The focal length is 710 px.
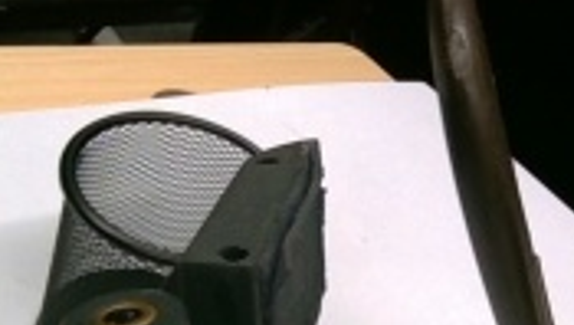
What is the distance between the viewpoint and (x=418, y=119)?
2.051 ft

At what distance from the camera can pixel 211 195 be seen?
337 millimetres

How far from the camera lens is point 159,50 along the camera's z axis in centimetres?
60.4

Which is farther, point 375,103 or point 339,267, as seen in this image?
point 375,103

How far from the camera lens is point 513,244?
4.34 inches

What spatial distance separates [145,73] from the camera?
569 mm

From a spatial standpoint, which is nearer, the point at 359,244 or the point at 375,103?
the point at 359,244

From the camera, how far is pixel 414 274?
0.45m

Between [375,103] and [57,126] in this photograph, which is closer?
[57,126]

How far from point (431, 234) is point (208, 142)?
22.3cm

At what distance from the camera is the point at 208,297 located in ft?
0.27

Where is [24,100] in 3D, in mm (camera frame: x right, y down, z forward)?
(-162, -38, 494)

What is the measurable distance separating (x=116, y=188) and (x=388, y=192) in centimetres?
24.8

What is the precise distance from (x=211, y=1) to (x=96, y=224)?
1.02 meters

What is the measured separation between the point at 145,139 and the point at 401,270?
0.664 ft

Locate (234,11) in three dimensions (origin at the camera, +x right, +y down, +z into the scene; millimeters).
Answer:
(-105, -330, 1637)

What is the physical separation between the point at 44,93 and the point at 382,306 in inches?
10.34

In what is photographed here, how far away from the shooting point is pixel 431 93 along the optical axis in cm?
67.9

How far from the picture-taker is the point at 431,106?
656 millimetres

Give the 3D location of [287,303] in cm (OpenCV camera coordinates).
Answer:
(0.0, 1.8, 9.0)

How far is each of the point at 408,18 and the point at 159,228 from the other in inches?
49.08
